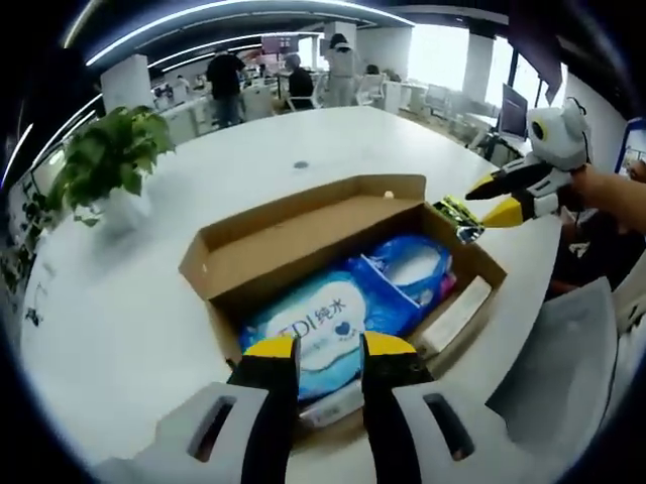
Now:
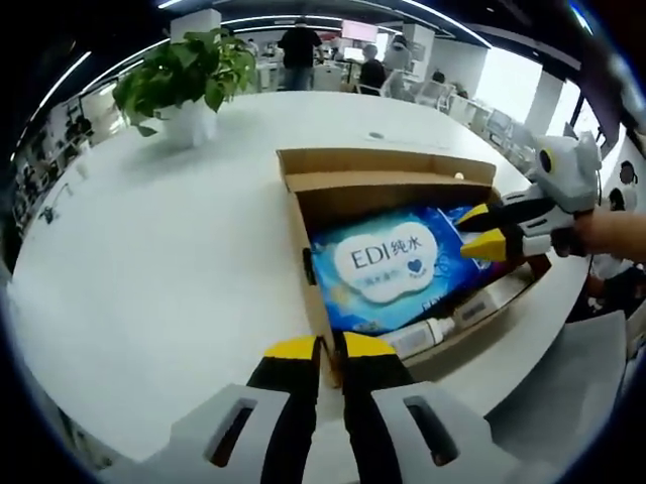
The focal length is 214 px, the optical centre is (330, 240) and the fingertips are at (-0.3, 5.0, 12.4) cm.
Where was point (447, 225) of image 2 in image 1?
[373, 272]
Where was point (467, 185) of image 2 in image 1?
[392, 214]
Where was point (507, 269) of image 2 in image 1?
[458, 289]
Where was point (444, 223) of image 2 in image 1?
[369, 271]
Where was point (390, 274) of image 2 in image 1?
[320, 344]
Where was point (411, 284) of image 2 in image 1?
[343, 347]
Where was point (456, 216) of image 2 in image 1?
[387, 253]
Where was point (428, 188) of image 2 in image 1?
[346, 240]
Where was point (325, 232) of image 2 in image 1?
[253, 315]
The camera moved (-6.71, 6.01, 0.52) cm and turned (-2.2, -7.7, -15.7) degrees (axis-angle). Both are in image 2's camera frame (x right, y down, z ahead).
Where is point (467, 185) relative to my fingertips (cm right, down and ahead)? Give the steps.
Same point in image 1: (392, 214)
Lens distortion: too large to triangulate
Depth by eye ≈ 23.3 cm
Right of the camera ≈ 18.1 cm
Down from the camera ≈ -7.3 cm
From the fingertips = (right, down, depth) - fingertips = (18.1, -7.3, 23.3) - (-0.3, 5.0, 12.4) = (18.4, -12.3, 10.9) cm
Between the fingers? no
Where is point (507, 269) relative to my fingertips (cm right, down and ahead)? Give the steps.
Same point in image 1: (458, 289)
Lens distortion: too large to triangulate
Depth by eye ≈ 21.5 cm
Right of the camera ≈ 24.0 cm
Down from the camera ≈ 4.0 cm
From the fingertips = (right, down, depth) - fingertips = (24.0, 4.0, 21.5) - (-0.3, 5.0, 12.4) = (24.3, -1.0, 9.1) cm
Between the fingers? no
